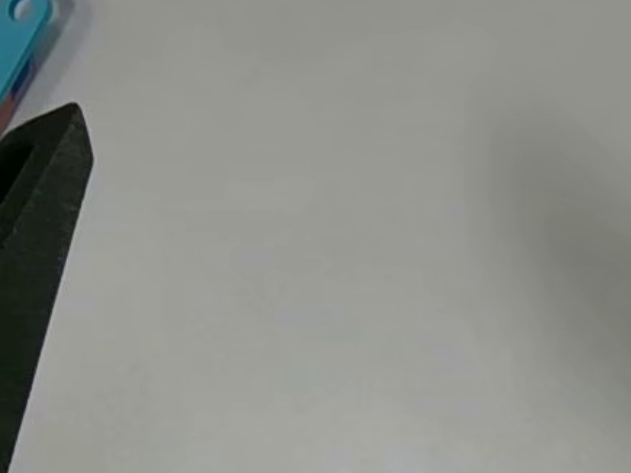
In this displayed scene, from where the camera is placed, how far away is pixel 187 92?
0.308m

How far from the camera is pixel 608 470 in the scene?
0.822 ft

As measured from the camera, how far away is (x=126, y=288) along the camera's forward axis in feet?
1.000

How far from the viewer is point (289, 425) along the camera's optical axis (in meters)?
0.281

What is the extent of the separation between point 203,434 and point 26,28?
0.145 metres

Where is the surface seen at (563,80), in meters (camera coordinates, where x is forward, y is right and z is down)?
(0.270, 0.073, -0.046)

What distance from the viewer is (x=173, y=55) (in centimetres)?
31.2

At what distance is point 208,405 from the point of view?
290mm

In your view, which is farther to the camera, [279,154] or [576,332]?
[279,154]

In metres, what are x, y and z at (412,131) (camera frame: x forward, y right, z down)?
(0.282, 0.030, -0.032)

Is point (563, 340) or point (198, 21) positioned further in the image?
point (198, 21)

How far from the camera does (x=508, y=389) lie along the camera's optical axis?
26.2 cm

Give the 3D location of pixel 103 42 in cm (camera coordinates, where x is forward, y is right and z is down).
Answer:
(32.1, -7.1, -6.6)

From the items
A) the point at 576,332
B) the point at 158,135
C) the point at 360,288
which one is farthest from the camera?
the point at 158,135

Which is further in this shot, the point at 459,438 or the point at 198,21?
the point at 198,21

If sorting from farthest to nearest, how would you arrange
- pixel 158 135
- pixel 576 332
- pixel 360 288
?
pixel 158 135 → pixel 360 288 → pixel 576 332

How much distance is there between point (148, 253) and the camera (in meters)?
0.304

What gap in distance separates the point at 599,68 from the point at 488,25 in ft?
0.119

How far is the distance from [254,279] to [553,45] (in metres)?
0.114

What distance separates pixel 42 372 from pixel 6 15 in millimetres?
119

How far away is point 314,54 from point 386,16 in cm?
2.6

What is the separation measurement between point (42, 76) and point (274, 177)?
94mm

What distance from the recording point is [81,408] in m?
0.304
